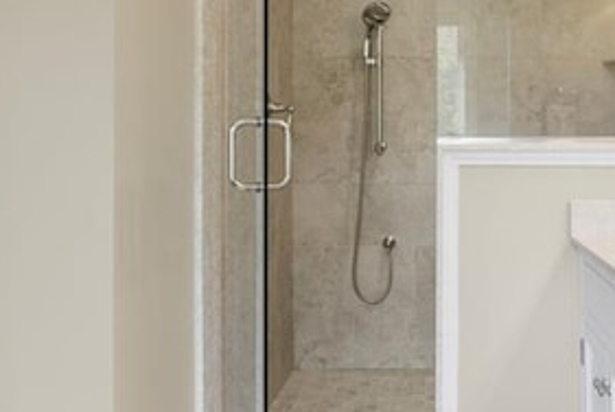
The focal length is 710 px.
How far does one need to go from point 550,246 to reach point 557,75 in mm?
697

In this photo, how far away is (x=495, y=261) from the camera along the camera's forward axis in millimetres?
2228

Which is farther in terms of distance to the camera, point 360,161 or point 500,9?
point 360,161

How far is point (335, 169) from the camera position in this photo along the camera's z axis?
12.3 feet

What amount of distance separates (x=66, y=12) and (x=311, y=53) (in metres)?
1.99

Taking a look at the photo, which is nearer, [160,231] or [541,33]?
[160,231]

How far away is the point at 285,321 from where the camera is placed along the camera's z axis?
12.2ft

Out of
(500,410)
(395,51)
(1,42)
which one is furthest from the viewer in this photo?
(395,51)

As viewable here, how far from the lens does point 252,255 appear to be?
2383mm

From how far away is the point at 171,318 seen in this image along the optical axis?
2260mm

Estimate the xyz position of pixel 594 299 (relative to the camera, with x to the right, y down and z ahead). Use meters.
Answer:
(0.81, 0.27, 1.92)

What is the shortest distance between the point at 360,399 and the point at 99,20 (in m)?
2.13

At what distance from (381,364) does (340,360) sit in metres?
0.22

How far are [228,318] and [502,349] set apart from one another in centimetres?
92

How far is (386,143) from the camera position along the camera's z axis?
3.69 m

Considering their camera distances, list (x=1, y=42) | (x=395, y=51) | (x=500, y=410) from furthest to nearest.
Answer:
(x=395, y=51)
(x=500, y=410)
(x=1, y=42)

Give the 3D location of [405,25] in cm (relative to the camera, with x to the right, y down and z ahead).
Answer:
(51, -93, 361)

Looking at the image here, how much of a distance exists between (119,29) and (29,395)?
2.98ft

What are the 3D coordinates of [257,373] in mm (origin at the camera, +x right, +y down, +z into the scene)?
(-128, 475, 2165)

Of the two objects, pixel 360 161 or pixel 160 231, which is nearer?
pixel 160 231

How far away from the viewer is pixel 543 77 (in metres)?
2.49

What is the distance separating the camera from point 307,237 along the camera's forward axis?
12.5 feet

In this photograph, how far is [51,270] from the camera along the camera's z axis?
75.3 inches
